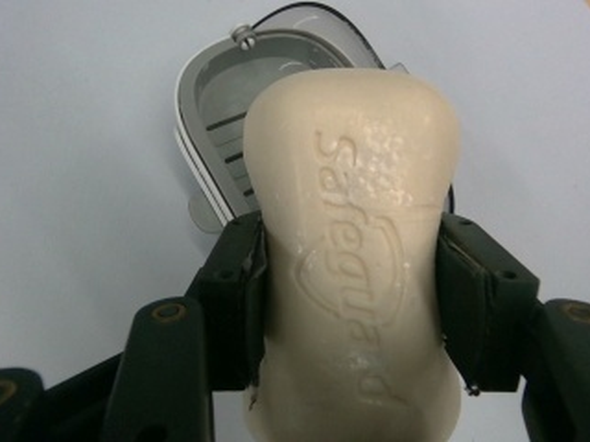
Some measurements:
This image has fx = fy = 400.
Determine whether the spot at <541, 378> is located at a distance greater than 14 cm from the camera. No.
The spot at <15, 194> or the ribbed inner floor at <231, 120>: which one is nearer the camera? The ribbed inner floor at <231, 120>.
depth check: the spot at <478, 45> beyond the spot at <294, 385>? Yes.
